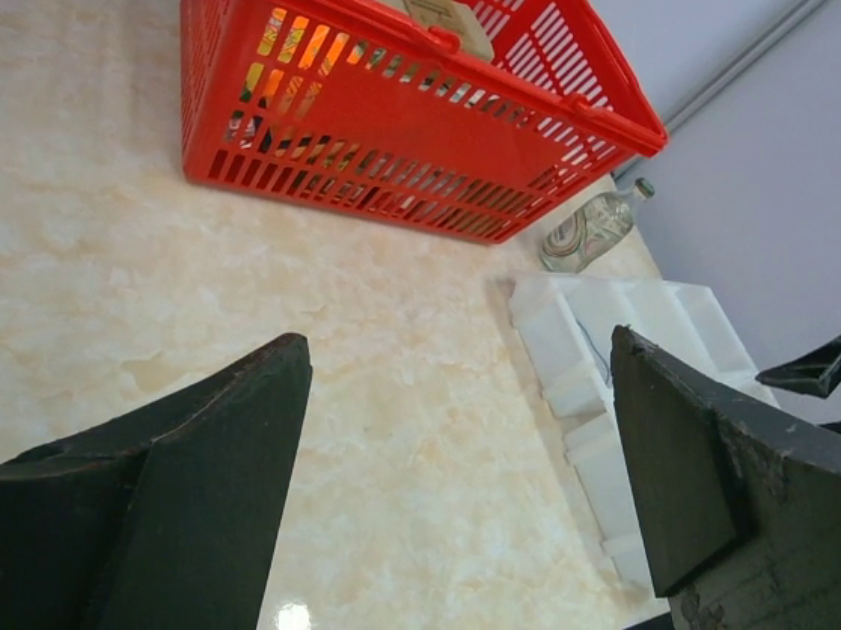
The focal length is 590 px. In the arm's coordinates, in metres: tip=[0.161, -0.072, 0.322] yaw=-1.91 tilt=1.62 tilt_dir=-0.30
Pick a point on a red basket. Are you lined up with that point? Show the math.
Red basket: at (363, 118)
Where the gripper would land if lowered straight down: (151, 604)
Offset right in the image ≈ 0.015 m
Offset up in the image ≈ 0.333 m
Image right, in the arm's axes = (cos(yaw), sin(yaw)) = (cos(-1.91), sin(-1.91)) = (-0.333, -0.943)
Image up, in the arm's axes = (-sin(yaw), cos(yaw)) = (0.943, -0.333)
Move = offset right × image right + offset up × image up = 0.015 × (-0.333, -0.943) + 0.333 × (0.943, -0.333) = (0.309, -0.125) m
Goal = tip + move = (0.161, -0.072) + (0.309, -0.125) = (0.470, -0.197) m
Length of the move = √(0.309² + (-0.125)²) = 0.333 m
Lined up (within 0.02 m)? 0.333 ≥ 0.02, so no
